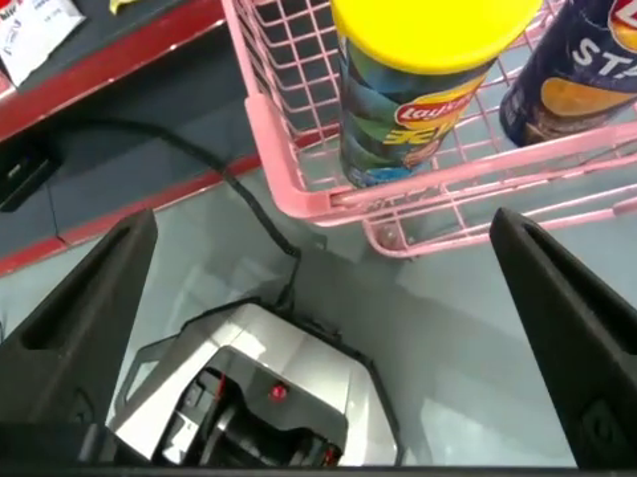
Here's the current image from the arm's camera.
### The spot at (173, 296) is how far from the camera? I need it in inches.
41.1

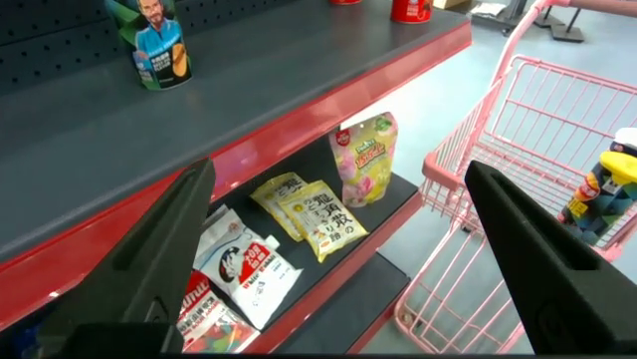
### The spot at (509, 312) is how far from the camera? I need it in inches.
40.3

